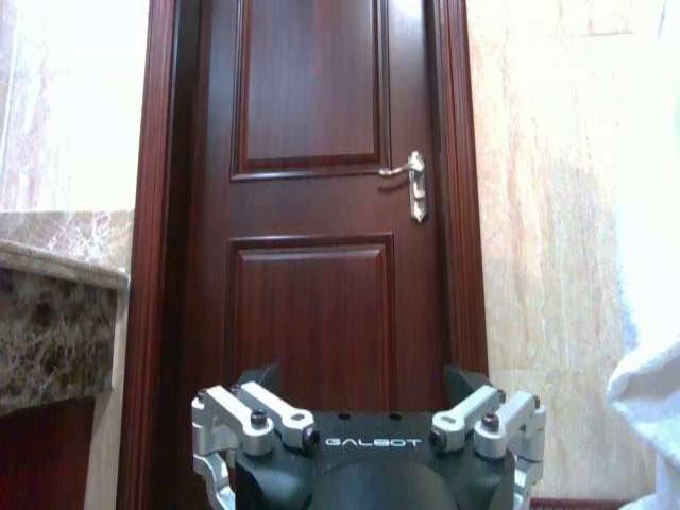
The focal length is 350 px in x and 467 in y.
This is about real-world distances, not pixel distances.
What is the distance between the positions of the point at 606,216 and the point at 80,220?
49.74 inches

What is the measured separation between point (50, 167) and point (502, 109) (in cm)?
115.6

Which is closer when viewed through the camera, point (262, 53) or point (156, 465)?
point (156, 465)

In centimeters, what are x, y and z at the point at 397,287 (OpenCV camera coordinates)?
(13.7, 5.5, 89.4)

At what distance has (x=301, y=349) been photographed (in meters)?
0.893

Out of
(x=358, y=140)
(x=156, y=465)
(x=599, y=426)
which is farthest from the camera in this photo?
(x=358, y=140)

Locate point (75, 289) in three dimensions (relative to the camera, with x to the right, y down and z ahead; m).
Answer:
(-0.543, 0.046, 0.691)

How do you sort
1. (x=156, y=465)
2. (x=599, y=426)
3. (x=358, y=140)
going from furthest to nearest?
(x=358, y=140) → (x=156, y=465) → (x=599, y=426)

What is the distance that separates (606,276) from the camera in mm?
768

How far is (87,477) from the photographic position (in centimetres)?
78.3

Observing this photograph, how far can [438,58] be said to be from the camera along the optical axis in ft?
2.899

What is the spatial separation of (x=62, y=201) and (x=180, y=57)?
0.411 meters

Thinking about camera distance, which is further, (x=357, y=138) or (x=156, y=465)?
(x=357, y=138)

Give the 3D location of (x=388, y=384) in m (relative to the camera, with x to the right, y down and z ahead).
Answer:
(0.109, 0.236, 0.867)

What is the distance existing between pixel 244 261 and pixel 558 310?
2.519 ft

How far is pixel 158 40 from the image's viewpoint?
3.013 feet

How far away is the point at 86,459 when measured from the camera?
0.786m

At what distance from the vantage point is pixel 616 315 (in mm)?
752

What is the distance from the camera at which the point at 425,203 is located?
90.9cm

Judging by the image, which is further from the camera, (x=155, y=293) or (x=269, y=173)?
(x=269, y=173)

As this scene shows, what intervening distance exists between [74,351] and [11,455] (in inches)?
11.26

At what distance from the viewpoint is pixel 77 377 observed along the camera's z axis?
0.698 m

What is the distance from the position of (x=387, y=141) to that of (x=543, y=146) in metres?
0.382
